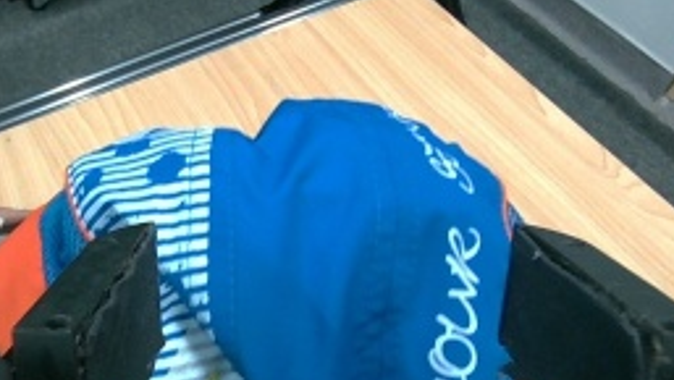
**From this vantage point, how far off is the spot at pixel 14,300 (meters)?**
about 0.169 meters

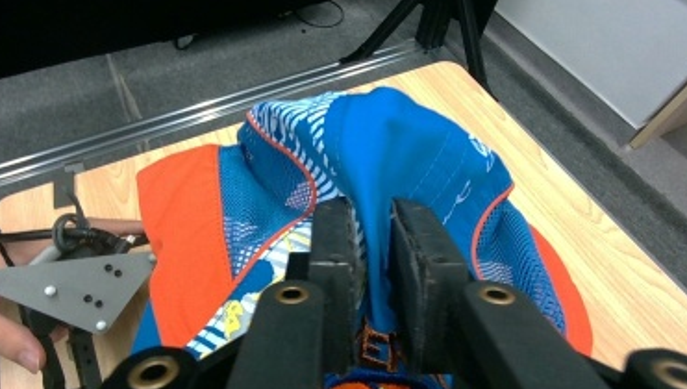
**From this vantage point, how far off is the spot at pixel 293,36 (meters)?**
about 1.645 meters

